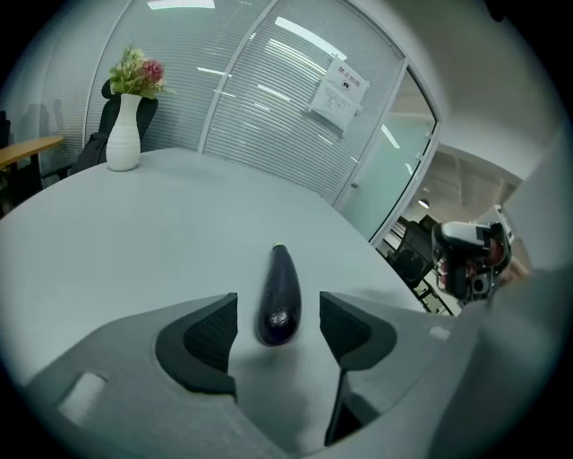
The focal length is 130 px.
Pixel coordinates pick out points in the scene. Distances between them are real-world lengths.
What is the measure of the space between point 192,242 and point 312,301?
0.20 meters

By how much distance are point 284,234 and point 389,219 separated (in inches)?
67.16

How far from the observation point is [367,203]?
5.380ft

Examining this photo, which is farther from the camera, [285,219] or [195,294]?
[285,219]

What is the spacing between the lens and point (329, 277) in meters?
0.24

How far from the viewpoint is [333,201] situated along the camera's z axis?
3.748 feet

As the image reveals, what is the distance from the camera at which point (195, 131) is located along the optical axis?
63.0 centimetres

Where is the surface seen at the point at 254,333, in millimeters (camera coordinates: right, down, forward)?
(-33, 114, 123)

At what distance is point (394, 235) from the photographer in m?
1.76

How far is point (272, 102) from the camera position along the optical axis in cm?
65.0

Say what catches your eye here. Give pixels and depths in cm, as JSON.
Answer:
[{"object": "eggplant", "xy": [279, 295], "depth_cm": 12.0}]

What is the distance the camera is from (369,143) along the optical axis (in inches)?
35.15

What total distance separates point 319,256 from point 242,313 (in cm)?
19.8

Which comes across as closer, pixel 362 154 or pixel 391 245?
pixel 362 154

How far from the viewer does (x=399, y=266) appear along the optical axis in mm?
1142

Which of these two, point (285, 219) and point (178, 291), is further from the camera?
point (285, 219)

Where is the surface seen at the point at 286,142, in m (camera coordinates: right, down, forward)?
(0.007, -0.562, 0.808)

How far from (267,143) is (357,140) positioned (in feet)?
2.32
